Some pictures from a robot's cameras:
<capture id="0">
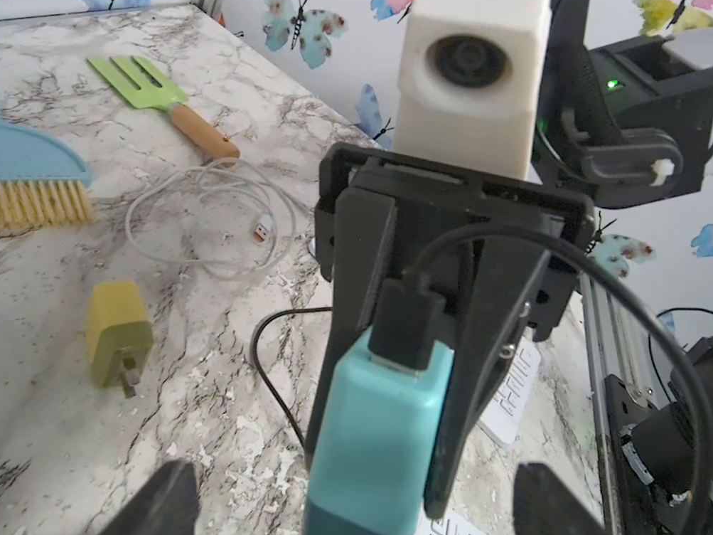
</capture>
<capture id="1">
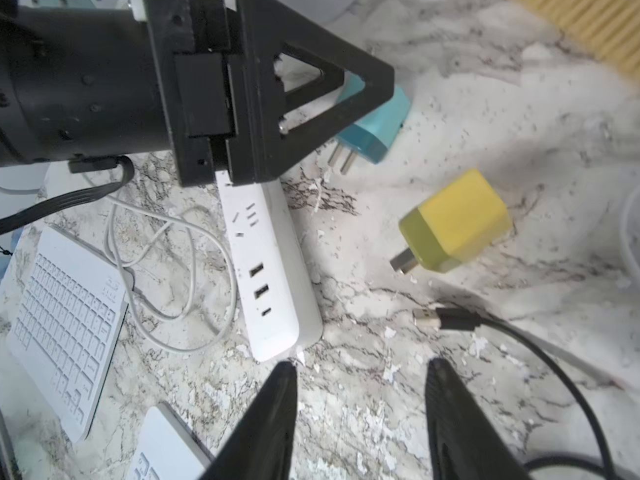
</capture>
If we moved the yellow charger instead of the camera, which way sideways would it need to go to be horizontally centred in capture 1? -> left
